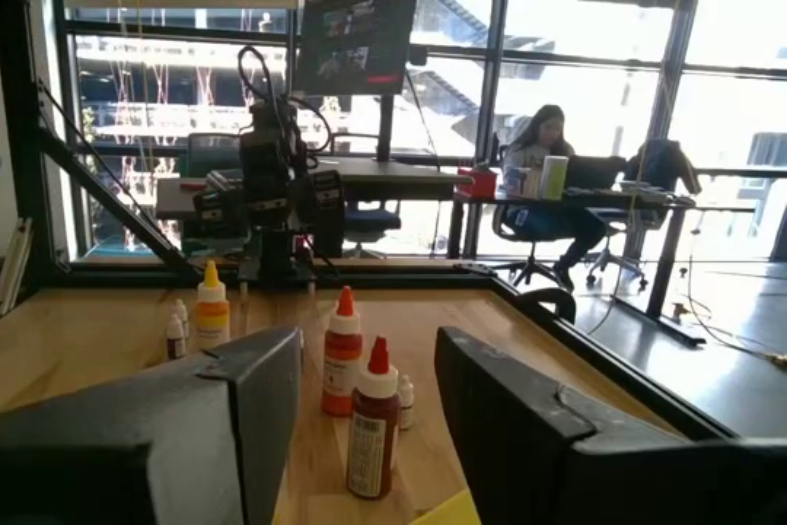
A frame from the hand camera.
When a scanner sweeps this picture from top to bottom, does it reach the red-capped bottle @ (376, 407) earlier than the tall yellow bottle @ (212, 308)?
no

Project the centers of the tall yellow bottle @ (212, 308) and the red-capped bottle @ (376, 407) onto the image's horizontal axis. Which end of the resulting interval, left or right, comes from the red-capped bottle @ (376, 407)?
right

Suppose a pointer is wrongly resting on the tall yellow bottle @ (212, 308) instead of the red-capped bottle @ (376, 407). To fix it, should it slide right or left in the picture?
right

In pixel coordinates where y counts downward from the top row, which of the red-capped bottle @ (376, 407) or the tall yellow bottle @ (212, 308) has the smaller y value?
the tall yellow bottle

